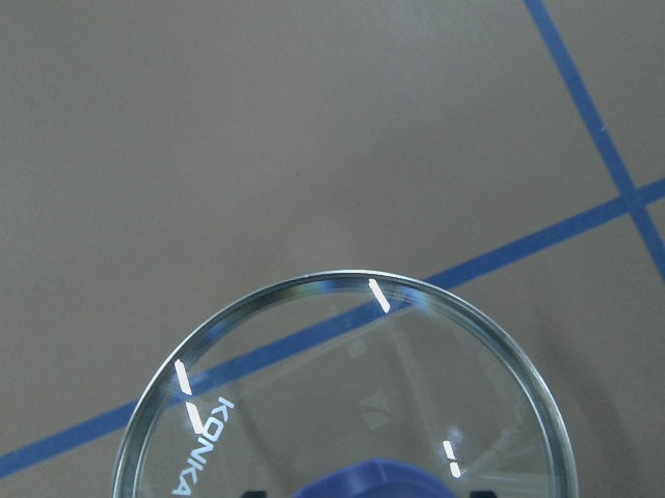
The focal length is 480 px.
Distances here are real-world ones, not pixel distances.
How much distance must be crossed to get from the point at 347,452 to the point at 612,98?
239mm

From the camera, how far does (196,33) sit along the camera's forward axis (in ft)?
0.86

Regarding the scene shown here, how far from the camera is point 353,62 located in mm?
265

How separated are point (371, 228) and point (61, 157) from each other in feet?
0.55

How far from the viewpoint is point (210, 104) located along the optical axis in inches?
10.17

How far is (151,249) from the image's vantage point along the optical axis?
248mm

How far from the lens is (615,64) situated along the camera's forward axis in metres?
0.27

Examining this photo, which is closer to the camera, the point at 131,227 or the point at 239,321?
the point at 239,321

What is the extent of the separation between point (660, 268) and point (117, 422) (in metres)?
0.29

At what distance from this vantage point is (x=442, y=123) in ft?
0.86

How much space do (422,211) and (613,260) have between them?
10.5 cm

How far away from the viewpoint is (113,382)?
0.24 metres

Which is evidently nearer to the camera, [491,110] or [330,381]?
[330,381]

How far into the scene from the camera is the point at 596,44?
0.898 feet

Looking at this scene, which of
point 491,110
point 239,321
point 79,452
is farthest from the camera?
point 491,110

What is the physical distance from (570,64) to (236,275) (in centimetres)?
21.9

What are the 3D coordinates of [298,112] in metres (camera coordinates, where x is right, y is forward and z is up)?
(-0.018, 0.260, 0.075)

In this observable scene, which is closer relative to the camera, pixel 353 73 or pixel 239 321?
pixel 239 321

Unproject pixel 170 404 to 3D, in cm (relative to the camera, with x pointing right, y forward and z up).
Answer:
(-7.2, 21.6, -6.9)

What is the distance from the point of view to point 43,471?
0.23 m

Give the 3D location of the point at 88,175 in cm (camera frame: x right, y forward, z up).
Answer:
(-12.7, 25.1, 3.9)

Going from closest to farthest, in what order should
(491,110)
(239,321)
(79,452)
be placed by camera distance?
1. (239,321)
2. (79,452)
3. (491,110)

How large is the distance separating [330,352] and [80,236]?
0.14 meters
